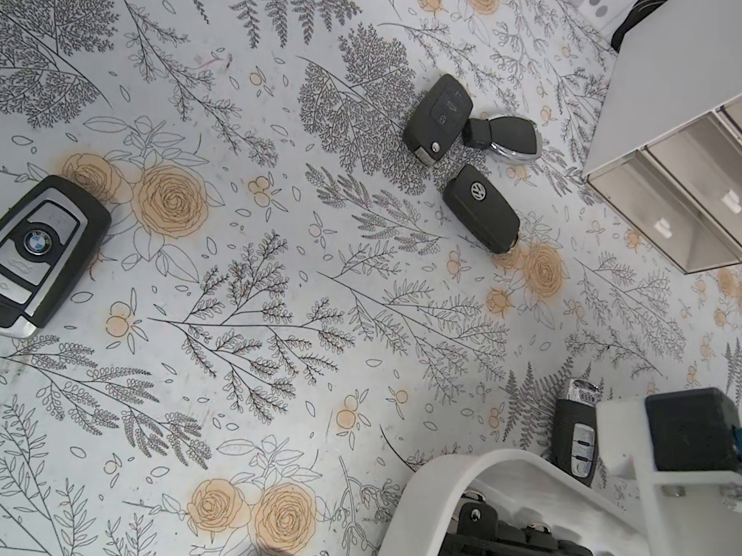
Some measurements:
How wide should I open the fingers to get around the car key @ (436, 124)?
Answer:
3.5 cm
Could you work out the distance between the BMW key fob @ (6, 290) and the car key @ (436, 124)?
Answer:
26.8 cm
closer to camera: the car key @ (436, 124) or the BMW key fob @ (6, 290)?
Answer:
the BMW key fob
